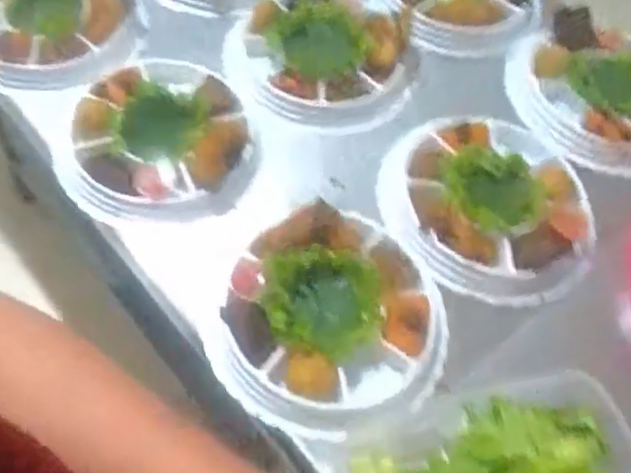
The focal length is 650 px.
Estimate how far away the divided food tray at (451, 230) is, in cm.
69.4
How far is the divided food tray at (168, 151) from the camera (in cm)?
72.2
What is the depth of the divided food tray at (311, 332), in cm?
60.1
